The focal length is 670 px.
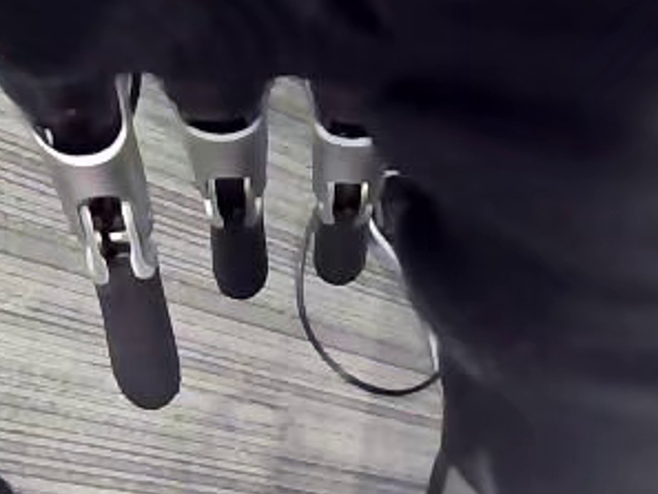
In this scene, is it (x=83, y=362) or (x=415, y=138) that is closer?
(x=415, y=138)

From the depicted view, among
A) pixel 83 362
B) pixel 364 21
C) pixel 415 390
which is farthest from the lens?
pixel 415 390

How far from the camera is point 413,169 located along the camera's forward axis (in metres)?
0.07

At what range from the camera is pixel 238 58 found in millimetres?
78

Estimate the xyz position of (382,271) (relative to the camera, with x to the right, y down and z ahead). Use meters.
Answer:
(0.056, 0.027, 0.717)

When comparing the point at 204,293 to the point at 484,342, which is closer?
the point at 484,342

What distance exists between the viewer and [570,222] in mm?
66

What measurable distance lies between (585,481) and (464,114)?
2.05 inches

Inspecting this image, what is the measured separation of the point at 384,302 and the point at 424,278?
0.63m

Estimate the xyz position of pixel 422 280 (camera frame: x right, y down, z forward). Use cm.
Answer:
(1.1, 0.4, 8.2)

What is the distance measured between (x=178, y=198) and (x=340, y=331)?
20.2cm

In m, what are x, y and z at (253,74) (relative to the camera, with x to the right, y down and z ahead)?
(-0.009, -0.019, 0.080)

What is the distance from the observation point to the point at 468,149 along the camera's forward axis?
0.07 m

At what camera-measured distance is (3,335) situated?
0.52 metres

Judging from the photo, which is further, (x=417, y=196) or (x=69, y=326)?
(x=69, y=326)

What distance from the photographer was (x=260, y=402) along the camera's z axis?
1.999 feet

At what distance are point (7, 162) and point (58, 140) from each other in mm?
506

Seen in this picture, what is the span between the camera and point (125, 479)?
53.0 cm

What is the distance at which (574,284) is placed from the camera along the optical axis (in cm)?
7.0

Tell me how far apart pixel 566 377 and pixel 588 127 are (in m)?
0.03

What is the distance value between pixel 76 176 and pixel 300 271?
0.55 m

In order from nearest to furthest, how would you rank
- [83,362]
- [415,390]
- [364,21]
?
1. [364,21]
2. [83,362]
3. [415,390]

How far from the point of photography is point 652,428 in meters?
0.08
